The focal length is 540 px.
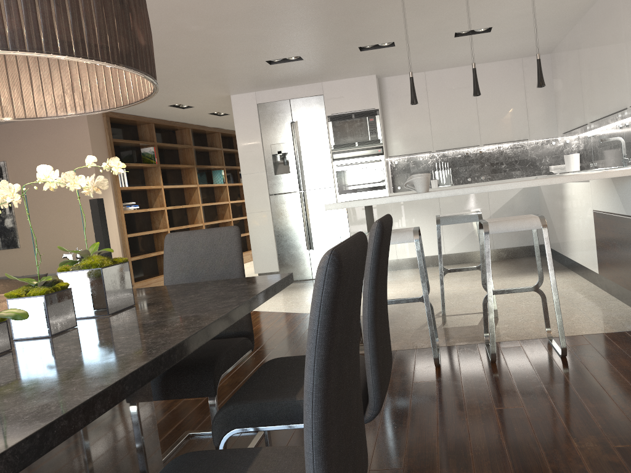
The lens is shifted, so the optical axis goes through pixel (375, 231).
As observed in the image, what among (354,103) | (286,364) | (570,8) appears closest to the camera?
(286,364)

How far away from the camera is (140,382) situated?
3.44 feet

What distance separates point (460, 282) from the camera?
18.5 ft

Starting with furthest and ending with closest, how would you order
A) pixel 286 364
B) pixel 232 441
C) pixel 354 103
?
1. pixel 354 103
2. pixel 232 441
3. pixel 286 364

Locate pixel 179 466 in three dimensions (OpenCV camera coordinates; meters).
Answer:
(-0.44, 0.52, 1.21)

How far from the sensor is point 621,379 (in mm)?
2638

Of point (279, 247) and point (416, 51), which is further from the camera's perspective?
point (279, 247)

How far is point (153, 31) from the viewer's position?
426cm

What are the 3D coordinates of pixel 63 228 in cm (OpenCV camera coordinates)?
(-406, -4, 706)

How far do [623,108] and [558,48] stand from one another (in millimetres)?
2199

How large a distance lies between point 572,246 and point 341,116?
3267 millimetres

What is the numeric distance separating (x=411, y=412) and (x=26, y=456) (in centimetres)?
198

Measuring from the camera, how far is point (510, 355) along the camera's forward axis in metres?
3.17

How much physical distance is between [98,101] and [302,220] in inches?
212

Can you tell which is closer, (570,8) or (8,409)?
(8,409)

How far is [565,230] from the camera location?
18.1 feet

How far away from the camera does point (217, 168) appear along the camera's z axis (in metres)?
9.67

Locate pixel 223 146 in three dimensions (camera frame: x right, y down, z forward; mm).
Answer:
(-2882, -1620, 10344)

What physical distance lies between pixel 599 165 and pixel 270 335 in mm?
4324

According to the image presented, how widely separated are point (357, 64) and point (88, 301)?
5020mm

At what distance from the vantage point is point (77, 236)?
7.01m

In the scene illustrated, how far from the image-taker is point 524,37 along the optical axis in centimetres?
584

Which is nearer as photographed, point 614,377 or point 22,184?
point 614,377
